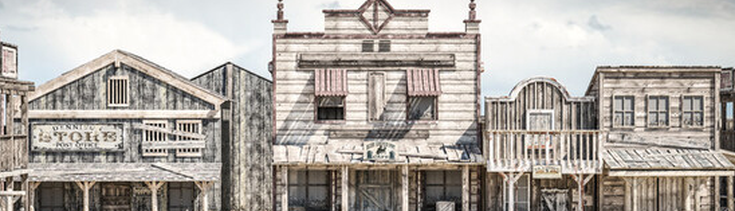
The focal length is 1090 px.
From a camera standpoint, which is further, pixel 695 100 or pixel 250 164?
pixel 250 164

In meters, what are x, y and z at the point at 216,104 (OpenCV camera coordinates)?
(-4.71, -0.04, 33.88)

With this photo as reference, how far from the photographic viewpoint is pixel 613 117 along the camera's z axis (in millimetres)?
33684

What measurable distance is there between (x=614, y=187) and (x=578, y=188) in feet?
4.80

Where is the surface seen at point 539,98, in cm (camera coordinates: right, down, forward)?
(522, -20, 3339)

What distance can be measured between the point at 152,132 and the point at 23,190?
4.40 m

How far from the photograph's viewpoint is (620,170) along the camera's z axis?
32.0 meters

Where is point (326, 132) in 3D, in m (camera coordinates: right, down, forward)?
(-1.26, 0.83, 33.66)

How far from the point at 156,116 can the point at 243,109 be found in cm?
768

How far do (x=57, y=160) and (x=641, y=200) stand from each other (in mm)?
17918

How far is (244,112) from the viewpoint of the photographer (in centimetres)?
4107

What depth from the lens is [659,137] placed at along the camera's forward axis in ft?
110

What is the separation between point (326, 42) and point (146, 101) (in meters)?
5.90

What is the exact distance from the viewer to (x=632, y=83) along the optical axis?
33758mm

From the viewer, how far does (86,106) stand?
3352 centimetres

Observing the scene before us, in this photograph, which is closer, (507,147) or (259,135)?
(507,147)

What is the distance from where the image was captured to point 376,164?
106 feet

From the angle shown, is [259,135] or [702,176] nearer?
[702,176]

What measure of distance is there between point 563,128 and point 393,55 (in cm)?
562

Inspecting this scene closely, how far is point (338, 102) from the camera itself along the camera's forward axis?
33.7 metres

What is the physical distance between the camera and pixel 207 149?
111ft
